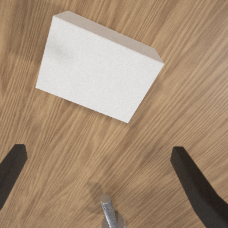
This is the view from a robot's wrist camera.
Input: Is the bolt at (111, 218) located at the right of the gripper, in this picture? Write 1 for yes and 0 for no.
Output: 1
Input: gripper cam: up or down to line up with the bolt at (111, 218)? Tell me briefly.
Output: Direction: down.
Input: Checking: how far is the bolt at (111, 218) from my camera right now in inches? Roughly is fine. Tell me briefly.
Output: About 11 inches from the camera.
